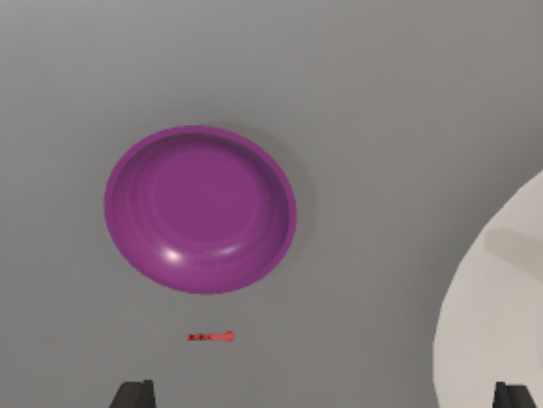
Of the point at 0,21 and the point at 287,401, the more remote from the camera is the point at 287,401.
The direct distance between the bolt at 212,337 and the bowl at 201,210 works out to 6.7 centimetres.
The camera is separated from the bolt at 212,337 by 38.1 centimetres.
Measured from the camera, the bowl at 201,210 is 35.0 centimetres away.
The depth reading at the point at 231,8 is 31.4 centimetres.
